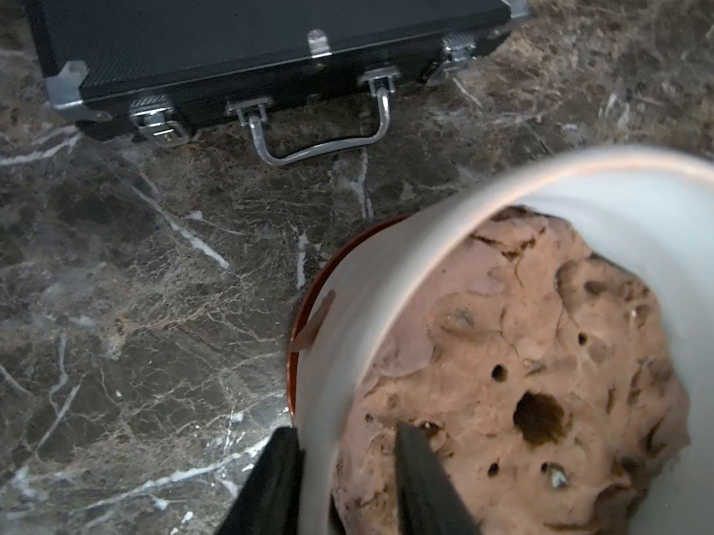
Of point (x=39, y=134) and point (x=586, y=481), the one nearer the lens is point (x=586, y=481).
Of point (x=147, y=182) and point (x=466, y=113), the one nearer the lens is point (x=147, y=182).
Of point (x=243, y=56) and point (x=89, y=261), the one nearer the lens is point (x=243, y=56).
Looking through the camera, point (x=134, y=500) is about 23.2 cm away.
Between point (x=134, y=500) and point (x=243, y=56), the distance is 28.2 cm.
Straight-line distance, point (x=39, y=134) to point (x=586, y=481): 37.5 cm.
